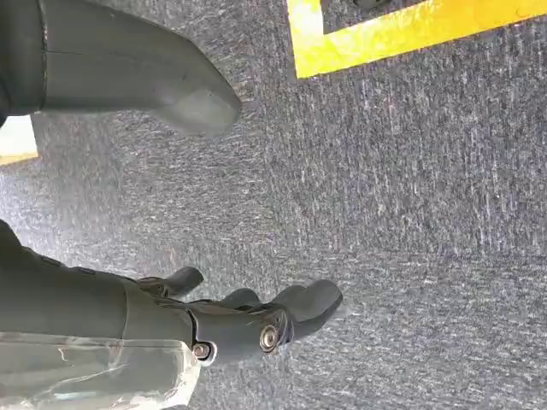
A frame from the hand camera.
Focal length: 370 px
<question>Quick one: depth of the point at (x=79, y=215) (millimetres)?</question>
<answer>1179 millimetres</answer>
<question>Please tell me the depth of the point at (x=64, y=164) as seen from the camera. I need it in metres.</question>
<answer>1.169 metres</answer>
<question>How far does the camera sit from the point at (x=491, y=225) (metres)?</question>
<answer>0.551 metres</answer>
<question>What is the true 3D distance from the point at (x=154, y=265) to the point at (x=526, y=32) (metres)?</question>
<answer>0.912 metres</answer>
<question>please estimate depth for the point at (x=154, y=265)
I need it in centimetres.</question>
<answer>100.5 centimetres</answer>
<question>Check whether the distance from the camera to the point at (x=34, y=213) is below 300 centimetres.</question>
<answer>Yes</answer>
